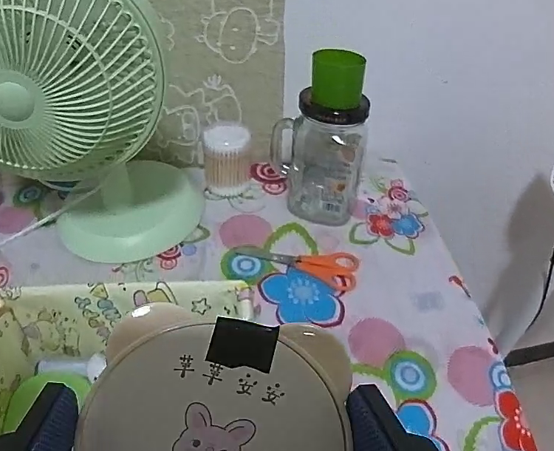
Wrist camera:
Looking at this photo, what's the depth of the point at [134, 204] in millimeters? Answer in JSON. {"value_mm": 496}
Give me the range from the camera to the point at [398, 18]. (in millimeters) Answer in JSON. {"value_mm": 520}
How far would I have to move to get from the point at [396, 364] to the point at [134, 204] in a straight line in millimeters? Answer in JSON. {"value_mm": 326}
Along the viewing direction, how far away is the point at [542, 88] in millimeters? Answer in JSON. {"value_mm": 608}
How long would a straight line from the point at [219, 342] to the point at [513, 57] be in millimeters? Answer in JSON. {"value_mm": 646}
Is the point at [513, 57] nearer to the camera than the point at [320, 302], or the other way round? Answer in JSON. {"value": "point at [320, 302]"}
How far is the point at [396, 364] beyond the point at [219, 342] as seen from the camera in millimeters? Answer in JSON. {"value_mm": 259}
